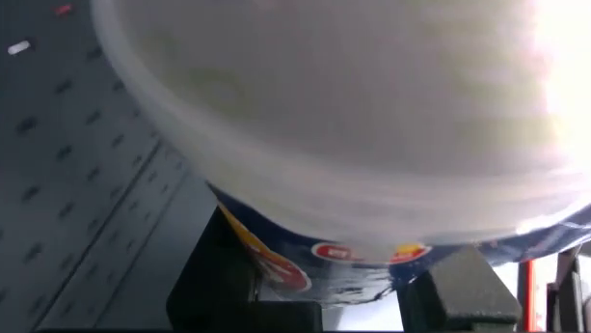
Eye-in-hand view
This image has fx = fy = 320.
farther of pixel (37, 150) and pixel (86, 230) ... pixel (86, 230)
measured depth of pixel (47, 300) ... 17.9 cm
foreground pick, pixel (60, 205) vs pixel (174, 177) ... pixel (60, 205)
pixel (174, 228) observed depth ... 25.5 cm
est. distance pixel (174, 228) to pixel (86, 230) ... 7.2 cm
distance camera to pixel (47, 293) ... 17.7 cm
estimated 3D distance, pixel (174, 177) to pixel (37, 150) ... 11.8 cm
